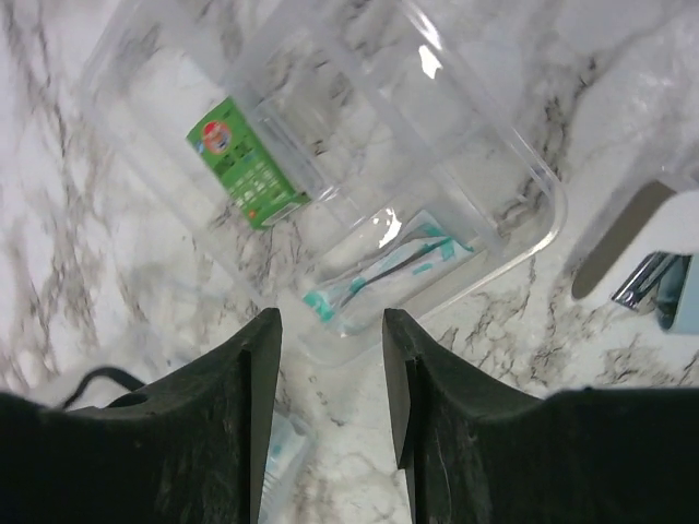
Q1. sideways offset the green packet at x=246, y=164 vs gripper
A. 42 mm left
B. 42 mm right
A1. A. 42 mm left

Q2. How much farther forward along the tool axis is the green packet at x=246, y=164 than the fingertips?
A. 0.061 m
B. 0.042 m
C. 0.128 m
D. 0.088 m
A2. D. 0.088 m

